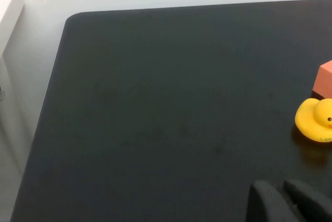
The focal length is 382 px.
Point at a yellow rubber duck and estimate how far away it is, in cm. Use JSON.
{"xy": [314, 121], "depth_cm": 43.2}
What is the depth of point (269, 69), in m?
0.55
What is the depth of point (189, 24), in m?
0.67
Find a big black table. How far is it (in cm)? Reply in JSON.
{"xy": [168, 119], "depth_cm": 48.6}
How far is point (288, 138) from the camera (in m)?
0.45
